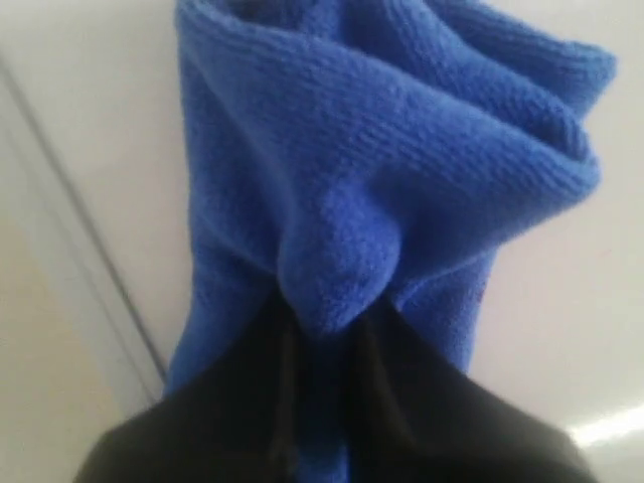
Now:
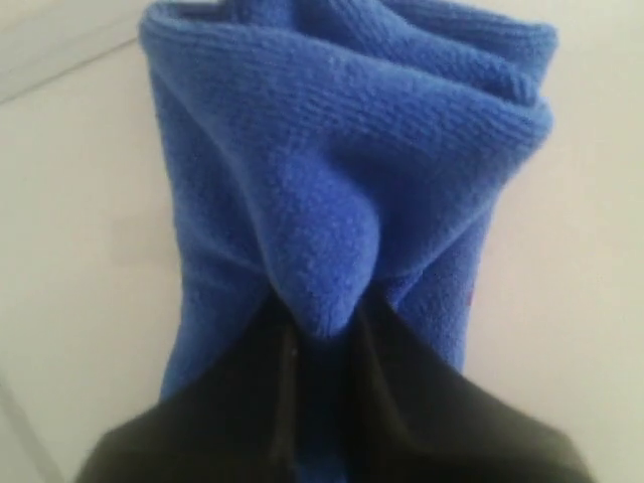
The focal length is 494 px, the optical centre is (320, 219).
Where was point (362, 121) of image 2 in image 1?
moved
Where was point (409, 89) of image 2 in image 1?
moved
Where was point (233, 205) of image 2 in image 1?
moved
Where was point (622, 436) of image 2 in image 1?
out of view
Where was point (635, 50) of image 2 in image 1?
out of view
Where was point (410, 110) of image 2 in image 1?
moved
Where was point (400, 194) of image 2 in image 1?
moved
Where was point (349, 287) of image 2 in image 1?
moved
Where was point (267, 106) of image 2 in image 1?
moved
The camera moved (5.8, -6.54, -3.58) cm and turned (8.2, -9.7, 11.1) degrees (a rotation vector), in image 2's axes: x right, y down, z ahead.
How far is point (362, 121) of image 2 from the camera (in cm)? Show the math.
In image 1: it moved, so can't triangulate
Estimated depth: about 9.2 cm
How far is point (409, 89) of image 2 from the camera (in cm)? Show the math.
In image 1: it moved, so can't triangulate
Estimated depth: about 9.3 cm
